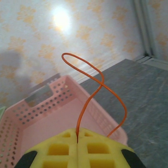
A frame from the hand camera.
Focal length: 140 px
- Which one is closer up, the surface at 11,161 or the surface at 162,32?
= surface at 11,161
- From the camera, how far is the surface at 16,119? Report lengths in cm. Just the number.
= 38.2
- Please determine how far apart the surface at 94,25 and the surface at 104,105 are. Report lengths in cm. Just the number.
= 27.9
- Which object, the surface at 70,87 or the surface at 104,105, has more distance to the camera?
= surface at 70,87
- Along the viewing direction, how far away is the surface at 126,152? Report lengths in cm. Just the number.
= 6.3
